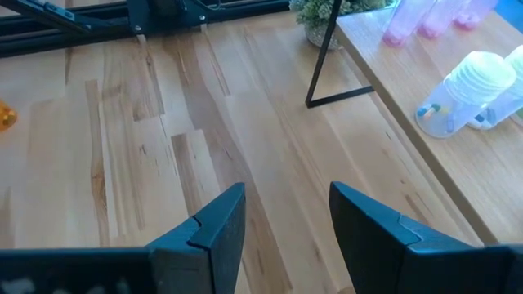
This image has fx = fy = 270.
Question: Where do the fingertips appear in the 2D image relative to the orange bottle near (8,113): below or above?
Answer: below

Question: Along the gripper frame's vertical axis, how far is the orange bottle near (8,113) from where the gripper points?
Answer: down 25 millimeters

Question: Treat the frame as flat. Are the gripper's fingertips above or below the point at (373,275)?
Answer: above

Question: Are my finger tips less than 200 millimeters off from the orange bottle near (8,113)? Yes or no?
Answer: no

